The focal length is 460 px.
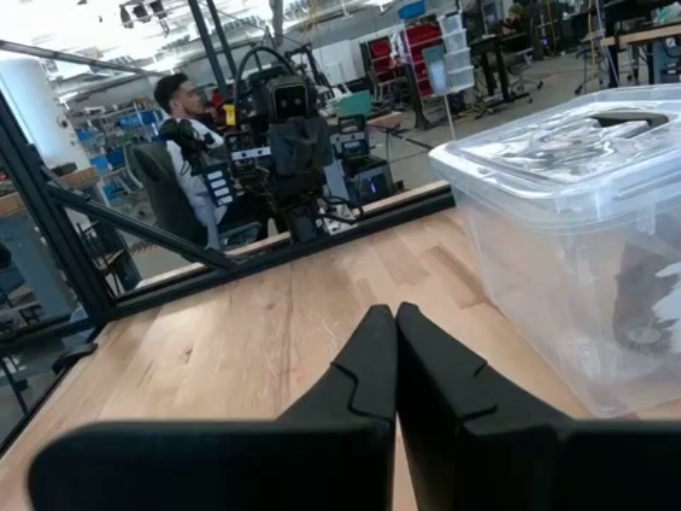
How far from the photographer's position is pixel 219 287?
0.755 meters

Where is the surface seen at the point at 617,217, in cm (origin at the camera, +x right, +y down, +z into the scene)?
(14.0, -1.9, 22.7)

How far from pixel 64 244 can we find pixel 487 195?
671mm

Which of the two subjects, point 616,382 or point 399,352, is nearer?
point 399,352

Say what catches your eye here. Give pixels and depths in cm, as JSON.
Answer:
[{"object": "bandage", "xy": [636, 290], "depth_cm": 25.7}]

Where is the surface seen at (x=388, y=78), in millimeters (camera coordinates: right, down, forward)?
(501, -1858, 4805)

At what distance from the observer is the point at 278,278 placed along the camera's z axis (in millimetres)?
711

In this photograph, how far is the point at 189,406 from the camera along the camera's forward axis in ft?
1.502

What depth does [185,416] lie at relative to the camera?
0.445m

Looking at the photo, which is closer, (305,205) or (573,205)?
(573,205)

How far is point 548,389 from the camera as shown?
1.082ft

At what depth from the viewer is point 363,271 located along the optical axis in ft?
2.078

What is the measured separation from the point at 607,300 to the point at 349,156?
1.415 ft

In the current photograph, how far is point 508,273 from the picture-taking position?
1.269 feet

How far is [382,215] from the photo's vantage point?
816mm

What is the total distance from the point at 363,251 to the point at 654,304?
465 mm

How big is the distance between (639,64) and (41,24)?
16.249 feet
